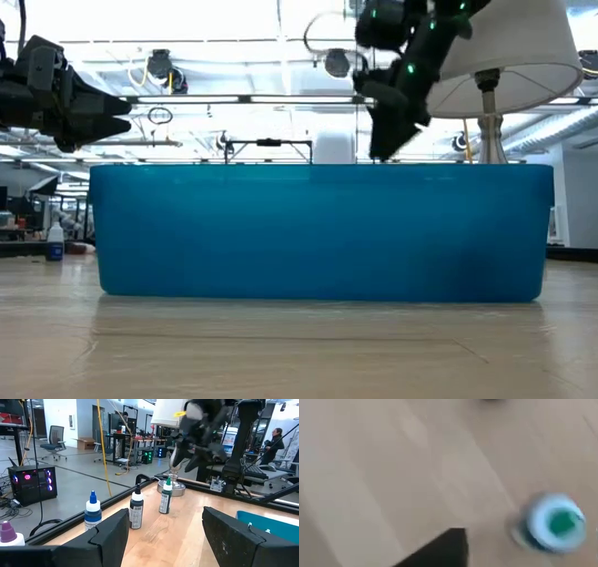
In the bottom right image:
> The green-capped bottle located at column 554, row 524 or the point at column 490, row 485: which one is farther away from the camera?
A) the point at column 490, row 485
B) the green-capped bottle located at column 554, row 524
A
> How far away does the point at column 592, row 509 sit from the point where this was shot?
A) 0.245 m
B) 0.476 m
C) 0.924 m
A
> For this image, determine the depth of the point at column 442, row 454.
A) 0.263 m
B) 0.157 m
A
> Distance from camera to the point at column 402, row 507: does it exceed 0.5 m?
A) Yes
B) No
B
